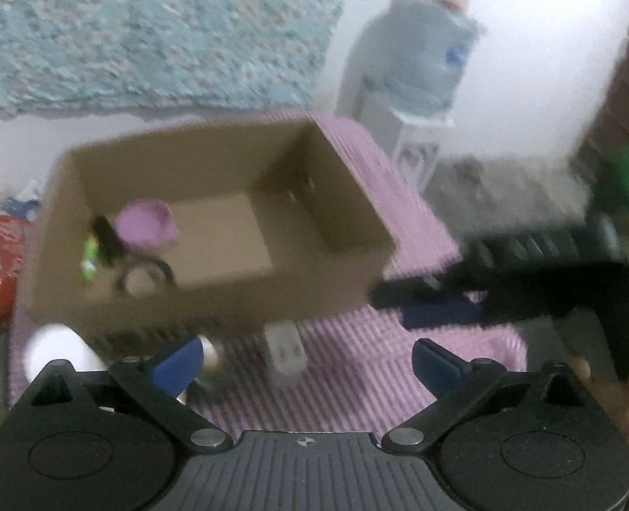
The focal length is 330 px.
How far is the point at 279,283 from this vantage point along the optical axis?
0.821 ft

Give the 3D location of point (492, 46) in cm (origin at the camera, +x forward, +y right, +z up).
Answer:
(108.4, 76.8, 89.6)

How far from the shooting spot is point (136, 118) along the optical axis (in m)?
0.865

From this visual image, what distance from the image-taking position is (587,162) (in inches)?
75.02

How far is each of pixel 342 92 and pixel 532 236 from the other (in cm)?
112.7

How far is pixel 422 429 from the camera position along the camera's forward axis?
0.211 feet

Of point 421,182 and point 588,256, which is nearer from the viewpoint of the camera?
point 588,256

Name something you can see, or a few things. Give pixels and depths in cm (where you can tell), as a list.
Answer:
- stand (383, 125): 107.1 cm
- open cardboard box (342, 244): 35.5 cm
- black tape ring (143, 274)
- purple checked cloth (350, 378): 30.0 cm
- black cylinder (105, 240): 33.0 cm
- purple lid (146, 227): 35.6 cm

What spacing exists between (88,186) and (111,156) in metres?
0.052

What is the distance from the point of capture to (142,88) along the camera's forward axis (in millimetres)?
786

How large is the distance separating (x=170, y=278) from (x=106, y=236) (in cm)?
10.5

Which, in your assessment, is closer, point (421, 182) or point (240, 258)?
point (240, 258)

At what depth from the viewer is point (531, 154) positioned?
71.26 inches

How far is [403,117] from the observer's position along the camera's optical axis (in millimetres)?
993

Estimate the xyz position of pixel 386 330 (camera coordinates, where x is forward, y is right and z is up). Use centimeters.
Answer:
(34.1, 7.6, -7.8)

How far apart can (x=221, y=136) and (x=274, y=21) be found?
27.33 inches

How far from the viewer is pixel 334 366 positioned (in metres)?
0.305

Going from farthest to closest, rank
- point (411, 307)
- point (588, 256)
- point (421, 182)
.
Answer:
1. point (421, 182)
2. point (411, 307)
3. point (588, 256)
